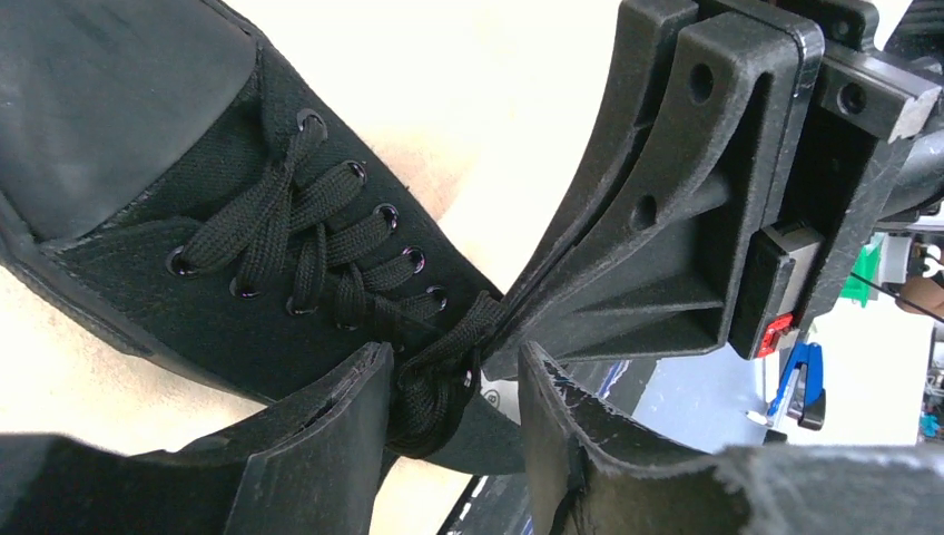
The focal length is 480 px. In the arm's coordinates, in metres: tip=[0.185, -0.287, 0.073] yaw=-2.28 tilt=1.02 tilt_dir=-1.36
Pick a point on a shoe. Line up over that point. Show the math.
Shoe: pixel (214, 227)
Spot straight below the gripper: (430, 346)
Offset right in the image ≈ -0.062 m
Offset up in the image ≈ 0.038 m
Image right, in the arm's axes = (cos(yaw), sin(yaw)) = (cos(-2.28), sin(-2.28)) = (-0.651, -0.759)
Image up, in the arm's axes = (-sin(yaw), cos(yaw)) = (0.759, -0.651)
Move = offset right · image right + offset up · image up = -0.062 · (-0.651, -0.759) + 0.038 · (0.759, -0.651) = (0.069, 0.022) m
New position = tip + move = (0.185, -0.287) + (0.069, 0.022) = (0.254, -0.265) m
Distance to move = √(0.069² + 0.022²) = 0.072 m
Lined up to begin with (within 0.02 m)? 0.072 ≥ 0.02, so no
